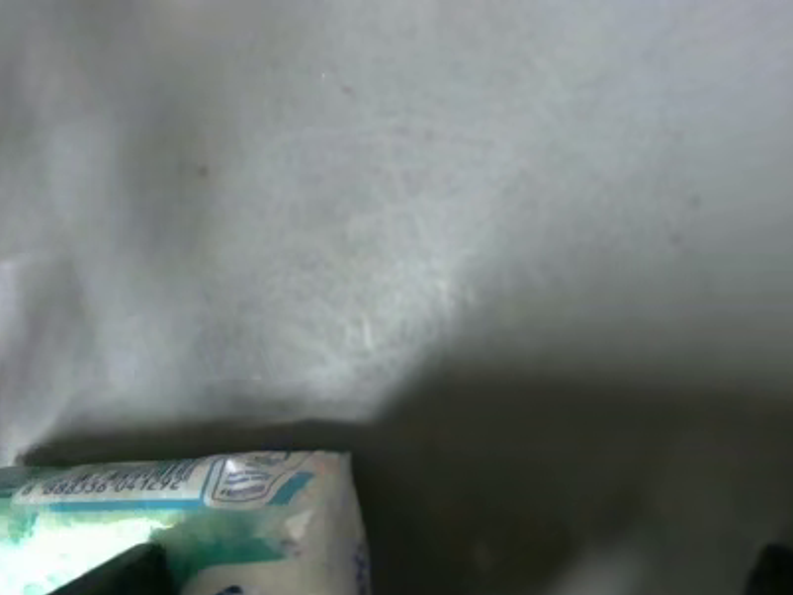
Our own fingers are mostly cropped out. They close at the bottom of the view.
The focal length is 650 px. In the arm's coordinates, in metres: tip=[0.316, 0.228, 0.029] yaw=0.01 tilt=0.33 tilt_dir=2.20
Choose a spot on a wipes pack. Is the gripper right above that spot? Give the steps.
Wipes pack: at (250, 520)
Spot straight below the gripper: (460, 556)
Offset right in the image: about -0.025 m
Offset up in the image: about 0.012 m
Image right, in the arm's axes = (cos(yaw), sin(yaw)) = (cos(0.01), sin(0.01)) = (1.000, 0.010)
Image up, in the arm's axes = (-sin(yaw), cos(yaw)) = (-0.010, 1.000)
Move = offset right * image right + offset up * image up = -0.025 * (1.000, 0.010) + 0.012 * (-0.010, 1.000) = (-0.025, 0.012) m
Target = tip + move = (0.316, 0.228) + (-0.025, 0.012) = (0.291, 0.240) m
Distance to move = sqrt((-0.025)^2 + 0.012^2) = 0.028 m
Lined up (within 0.02 m)? 0.028 >= 0.02, so no
